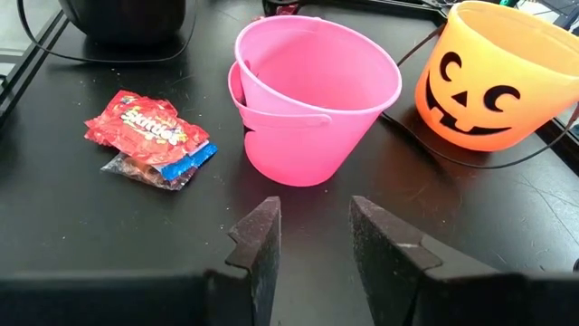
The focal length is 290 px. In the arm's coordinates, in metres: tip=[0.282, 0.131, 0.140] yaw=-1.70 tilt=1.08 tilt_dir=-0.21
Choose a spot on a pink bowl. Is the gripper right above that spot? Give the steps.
Pink bowl: at (312, 109)
Where the gripper would land: (276, 313)
Error right in the picture ~ 0.010 m
Error up in the picture ~ 0.101 m
Picture right, in the arm's axes = (cos(yaw), sin(yaw)) = (cos(-1.70), sin(-1.70)) = (-0.129, -0.992)
Picture up, in the arm's axes = (-sin(yaw), cos(yaw)) = (0.992, -0.129)
Move = error right * picture right + error up * picture up = 0.010 * (-0.129, -0.992) + 0.101 * (0.992, -0.129) = (0.099, -0.023) m
Goal = tip + move = (0.282, 0.131) + (0.099, -0.023) = (0.381, 0.108) m
Length of the move = sqrt(0.099**2 + (-0.023)**2) = 0.102 m
Lined up (within 0.02 m)? 0.102 >= 0.02, so no
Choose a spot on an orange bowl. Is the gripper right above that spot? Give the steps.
Orange bowl: at (493, 76)
Where the gripper would land: (276, 313)
Error right in the picture ~ 0.211 m
Error up in the picture ~ 0.207 m
Picture right, in the arm's axes = (cos(yaw), sin(yaw)) = (cos(-1.70), sin(-1.70)) = (-0.129, -0.992)
Picture up, in the arm's axes = (-sin(yaw), cos(yaw)) = (0.992, -0.129)
Move = error right * picture right + error up * picture up = 0.211 * (-0.129, -0.992) + 0.207 * (0.992, -0.129) = (0.178, -0.236) m
Goal = tip + move = (0.282, 0.131) + (0.178, -0.236) = (0.460, -0.105) m
Length of the move = sqrt(0.178**2 + (-0.236)**2) = 0.296 m
Lined up (within 0.02 m)? 0.296 >= 0.02, so no
